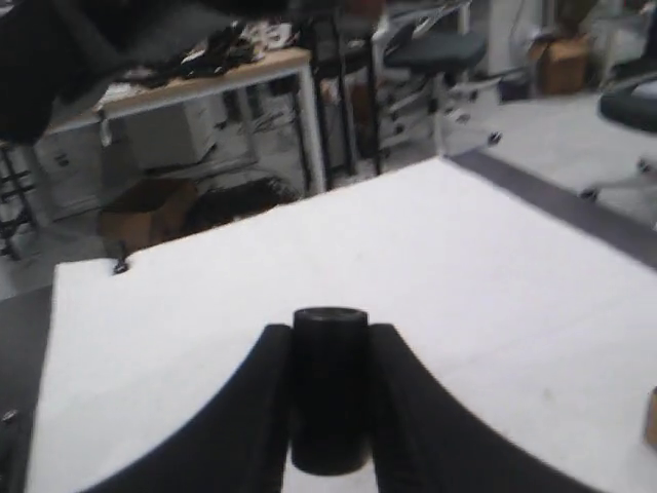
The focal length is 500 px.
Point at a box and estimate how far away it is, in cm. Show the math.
Location: (147, 216)
Edge pixels: (99, 227), (196, 198)
Size in pixels = √((196 − 99)² + (227 − 198)²) = 101 px
Physical size ≈ 40.5 cm
Distance = focal length × physical size ÷ size in pixels = 500 × 40.5 ÷ 101 = 200.5 cm
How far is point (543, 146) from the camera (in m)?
2.524
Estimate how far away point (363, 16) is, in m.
0.183
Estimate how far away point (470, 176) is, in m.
0.783
